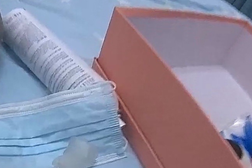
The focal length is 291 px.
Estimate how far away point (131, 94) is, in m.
0.349
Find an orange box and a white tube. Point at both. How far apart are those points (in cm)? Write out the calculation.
Orange box: pixel (156, 102), depth: about 30.7 cm
White tube: pixel (44, 52), depth: about 36.2 cm
Difference across the image: about 14.9 cm
Depth difference = 36.2 - 30.7 = 5.5 cm
Distance = sqrt(difference across the image^2 + depth difference^2) = sqrt(14.9^2 + 5.5^2) = 15.9 cm
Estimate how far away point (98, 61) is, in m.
0.410
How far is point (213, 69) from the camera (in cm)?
53.3
